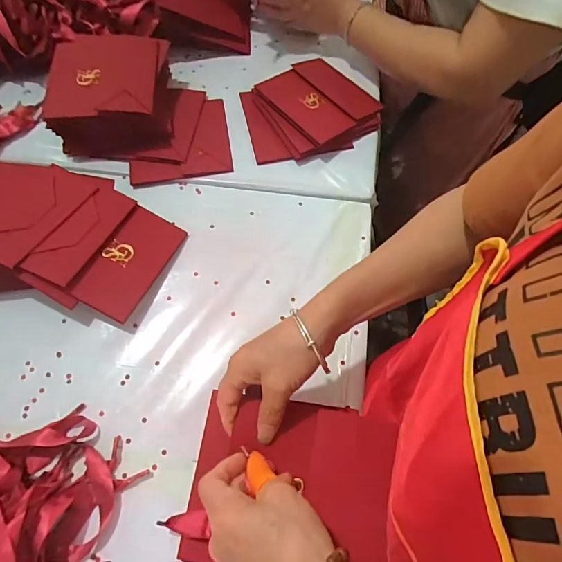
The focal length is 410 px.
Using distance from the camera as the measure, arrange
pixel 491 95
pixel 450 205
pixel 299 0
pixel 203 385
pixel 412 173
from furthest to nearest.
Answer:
pixel 412 173 > pixel 299 0 > pixel 491 95 > pixel 203 385 > pixel 450 205

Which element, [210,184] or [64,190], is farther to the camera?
[210,184]

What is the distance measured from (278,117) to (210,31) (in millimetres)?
203

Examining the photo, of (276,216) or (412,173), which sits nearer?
(276,216)

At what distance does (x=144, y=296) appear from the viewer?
47.4 cm

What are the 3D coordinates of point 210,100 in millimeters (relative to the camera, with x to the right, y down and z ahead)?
(-106, -271, 613)

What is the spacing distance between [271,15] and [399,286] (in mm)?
524

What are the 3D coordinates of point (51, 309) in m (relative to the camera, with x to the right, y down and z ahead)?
(-0.267, 0.033, 0.474)

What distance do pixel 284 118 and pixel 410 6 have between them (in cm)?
22.4

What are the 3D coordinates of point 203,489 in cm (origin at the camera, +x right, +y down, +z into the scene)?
(-5.4, 14.7, 28.7)

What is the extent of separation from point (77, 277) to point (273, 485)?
1.022 ft

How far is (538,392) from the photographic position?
0.149m

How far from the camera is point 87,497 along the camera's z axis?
0.390 metres

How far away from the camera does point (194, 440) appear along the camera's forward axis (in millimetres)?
417

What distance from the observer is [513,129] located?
0.651 meters

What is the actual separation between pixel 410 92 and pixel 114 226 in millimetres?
475

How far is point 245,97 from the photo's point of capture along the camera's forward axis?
0.619 metres

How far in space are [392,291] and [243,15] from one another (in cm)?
60.5

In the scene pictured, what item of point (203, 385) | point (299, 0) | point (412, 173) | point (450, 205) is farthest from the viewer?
point (412, 173)

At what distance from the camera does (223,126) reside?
1.931 feet

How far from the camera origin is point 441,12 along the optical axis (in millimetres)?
516

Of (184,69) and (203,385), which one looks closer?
(203,385)

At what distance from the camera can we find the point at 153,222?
0.509m
